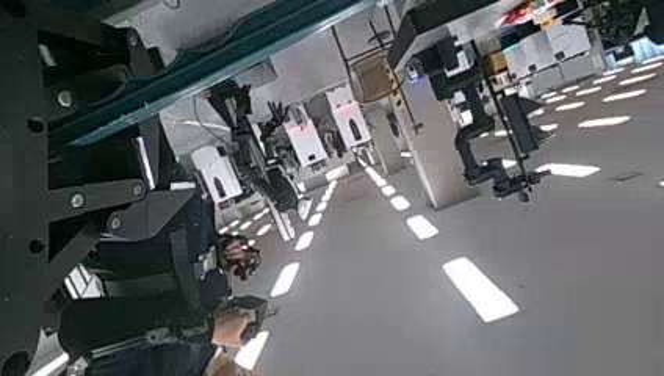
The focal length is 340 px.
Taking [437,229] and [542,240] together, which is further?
[437,229]

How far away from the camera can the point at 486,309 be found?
280.5 cm

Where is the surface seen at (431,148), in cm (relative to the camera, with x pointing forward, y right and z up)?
(533.9, 152.6, 69.1)

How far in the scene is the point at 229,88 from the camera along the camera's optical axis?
2355mm

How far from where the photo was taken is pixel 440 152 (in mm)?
5359

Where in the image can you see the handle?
(235, 55)

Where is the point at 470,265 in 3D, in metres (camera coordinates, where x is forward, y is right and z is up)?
(3.536, 1.422, -0.770)

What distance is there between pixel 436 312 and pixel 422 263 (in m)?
1.011

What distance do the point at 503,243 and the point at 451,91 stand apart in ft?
8.720

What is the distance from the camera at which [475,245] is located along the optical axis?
391.1 centimetres

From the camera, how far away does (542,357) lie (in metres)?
2.131

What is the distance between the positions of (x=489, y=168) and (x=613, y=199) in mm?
2913

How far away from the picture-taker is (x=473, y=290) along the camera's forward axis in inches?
122.47

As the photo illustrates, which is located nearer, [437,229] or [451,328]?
[451,328]

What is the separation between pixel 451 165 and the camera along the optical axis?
5.406 meters

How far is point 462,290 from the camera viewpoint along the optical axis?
319.1 centimetres

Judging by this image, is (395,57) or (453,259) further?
(453,259)

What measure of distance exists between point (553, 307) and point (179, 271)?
104.28 inches
